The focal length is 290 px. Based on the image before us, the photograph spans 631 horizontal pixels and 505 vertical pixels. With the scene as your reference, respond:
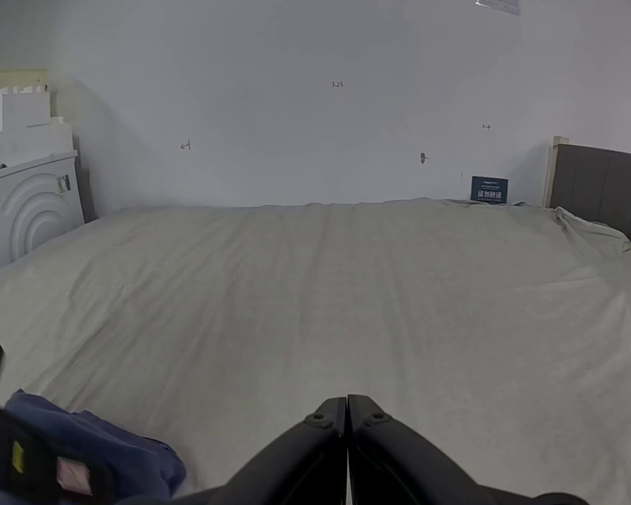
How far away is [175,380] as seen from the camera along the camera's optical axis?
283mm

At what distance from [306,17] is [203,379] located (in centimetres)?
121.8

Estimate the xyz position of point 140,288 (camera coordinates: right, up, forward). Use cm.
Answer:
(-31.9, -5.9, 47.6)

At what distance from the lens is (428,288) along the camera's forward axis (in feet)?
1.437

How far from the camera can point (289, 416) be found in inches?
9.63

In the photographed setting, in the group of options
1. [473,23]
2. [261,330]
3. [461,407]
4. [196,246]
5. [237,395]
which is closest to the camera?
[461,407]

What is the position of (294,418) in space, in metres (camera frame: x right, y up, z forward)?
(-0.023, -0.150, 0.242)

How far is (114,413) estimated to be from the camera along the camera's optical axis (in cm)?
23.4

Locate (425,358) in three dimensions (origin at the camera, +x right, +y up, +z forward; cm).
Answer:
(12.2, -11.9, 30.1)

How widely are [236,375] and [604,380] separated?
0.434 meters

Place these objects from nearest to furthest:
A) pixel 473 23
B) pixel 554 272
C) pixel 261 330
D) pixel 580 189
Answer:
pixel 261 330
pixel 554 272
pixel 580 189
pixel 473 23

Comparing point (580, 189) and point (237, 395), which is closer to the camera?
point (237, 395)

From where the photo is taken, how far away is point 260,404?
10.14 inches

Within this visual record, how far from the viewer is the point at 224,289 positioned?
466 mm

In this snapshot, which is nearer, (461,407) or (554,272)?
(461,407)

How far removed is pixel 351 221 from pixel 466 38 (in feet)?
3.022

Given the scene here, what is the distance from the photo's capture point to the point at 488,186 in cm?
107.5

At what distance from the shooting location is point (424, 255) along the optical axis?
563 mm

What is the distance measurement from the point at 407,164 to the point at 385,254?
661 mm

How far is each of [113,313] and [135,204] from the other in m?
1.047

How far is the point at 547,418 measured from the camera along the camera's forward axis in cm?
19.5

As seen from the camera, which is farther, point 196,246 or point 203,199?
point 203,199

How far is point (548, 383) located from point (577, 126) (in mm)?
1370
